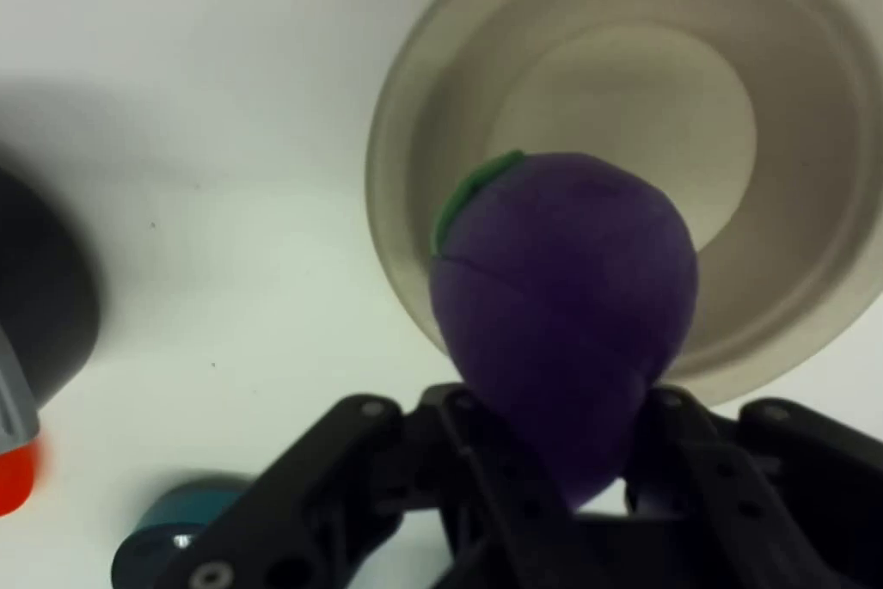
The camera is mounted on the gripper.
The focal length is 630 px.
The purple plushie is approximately 5.9 centimetres in width.
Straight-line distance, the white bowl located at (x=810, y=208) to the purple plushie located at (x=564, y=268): 10.9 centimetres.
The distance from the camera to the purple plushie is 12.6 centimetres.
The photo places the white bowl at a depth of 18.8 centimetres.
